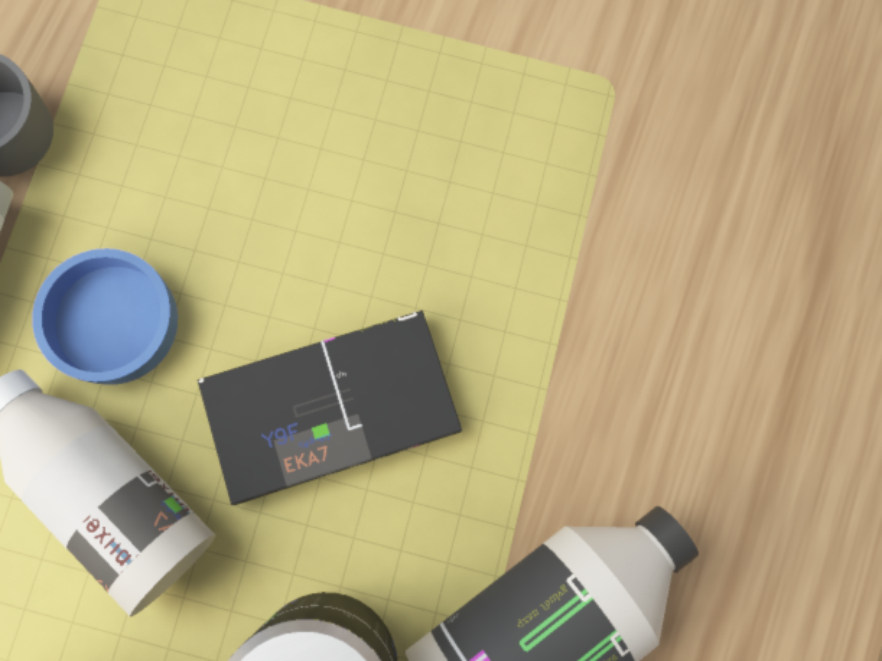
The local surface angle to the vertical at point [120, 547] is 84°.
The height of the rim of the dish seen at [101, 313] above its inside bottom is 1.7 centimeters.
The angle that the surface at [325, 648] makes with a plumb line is 90°.
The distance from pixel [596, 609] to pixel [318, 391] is 17.2 centimeters.
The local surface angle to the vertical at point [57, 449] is 76°.
